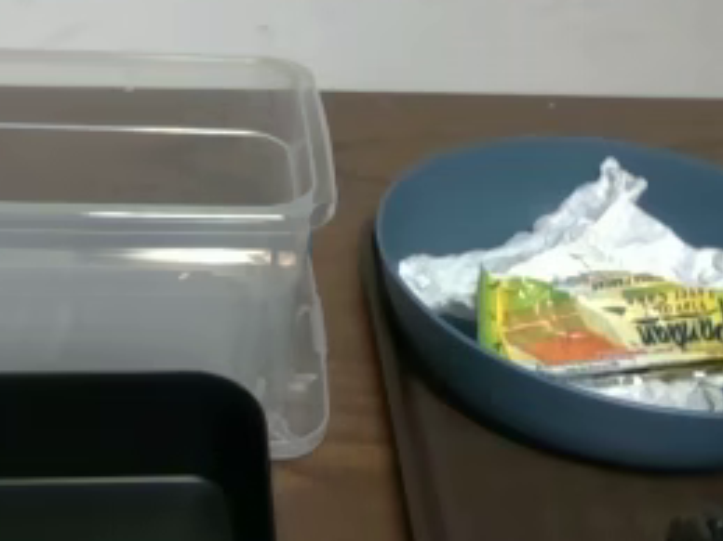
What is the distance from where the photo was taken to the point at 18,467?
1.008 ft

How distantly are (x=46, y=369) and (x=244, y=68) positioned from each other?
0.499ft

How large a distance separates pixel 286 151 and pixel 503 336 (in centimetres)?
11.6

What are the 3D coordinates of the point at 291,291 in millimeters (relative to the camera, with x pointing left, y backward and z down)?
(24, -300, 7)

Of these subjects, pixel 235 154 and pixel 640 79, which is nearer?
pixel 235 154

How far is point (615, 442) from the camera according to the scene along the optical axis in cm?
32.3

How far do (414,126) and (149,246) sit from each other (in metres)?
0.328

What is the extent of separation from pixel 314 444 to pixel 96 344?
0.286 feet

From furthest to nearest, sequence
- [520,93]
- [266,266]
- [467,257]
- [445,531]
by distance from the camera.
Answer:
[520,93]
[467,257]
[445,531]
[266,266]

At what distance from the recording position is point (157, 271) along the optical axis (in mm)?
286

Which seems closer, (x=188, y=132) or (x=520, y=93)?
(x=188, y=132)

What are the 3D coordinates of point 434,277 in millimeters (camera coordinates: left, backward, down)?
(-31, -410, 3)

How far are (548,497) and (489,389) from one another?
4.3cm

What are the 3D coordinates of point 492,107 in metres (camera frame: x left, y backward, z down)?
(-0.086, -0.614, -0.109)

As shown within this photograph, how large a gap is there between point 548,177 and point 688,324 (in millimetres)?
109

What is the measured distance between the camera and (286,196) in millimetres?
390

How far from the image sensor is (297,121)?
1.171ft

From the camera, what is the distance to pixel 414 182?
0.431m

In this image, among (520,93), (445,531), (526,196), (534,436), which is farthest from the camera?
(520,93)

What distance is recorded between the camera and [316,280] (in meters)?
0.430

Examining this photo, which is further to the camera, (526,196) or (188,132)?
(526,196)

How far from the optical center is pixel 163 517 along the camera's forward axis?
0.301 metres

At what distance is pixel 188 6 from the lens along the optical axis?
57.3cm
